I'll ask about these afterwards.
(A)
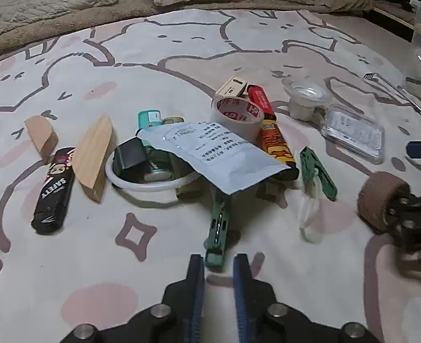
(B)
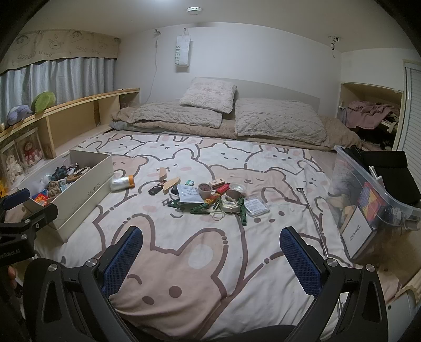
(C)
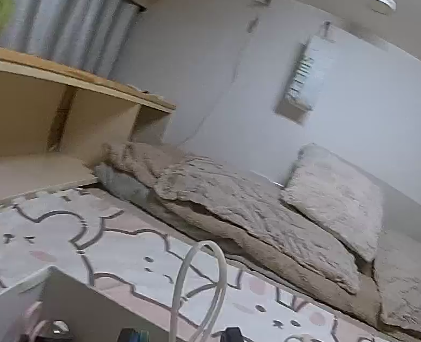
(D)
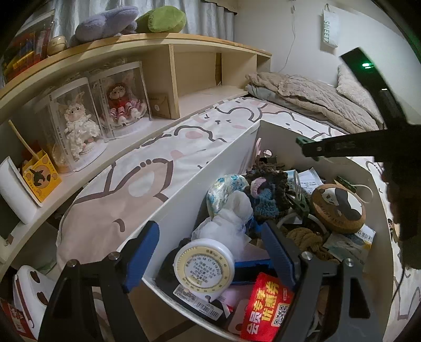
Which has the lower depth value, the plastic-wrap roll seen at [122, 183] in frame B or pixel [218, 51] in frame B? the plastic-wrap roll seen at [122, 183] in frame B
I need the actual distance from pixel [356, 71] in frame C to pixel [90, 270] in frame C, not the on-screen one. 48.2 inches
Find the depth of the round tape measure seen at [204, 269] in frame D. 4.6 inches
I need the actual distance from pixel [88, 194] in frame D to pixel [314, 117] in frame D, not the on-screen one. 37.7 inches
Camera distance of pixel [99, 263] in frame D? 2.4 inches
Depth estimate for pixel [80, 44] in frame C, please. 41.8 inches
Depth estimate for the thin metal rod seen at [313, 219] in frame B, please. 15.9 inches
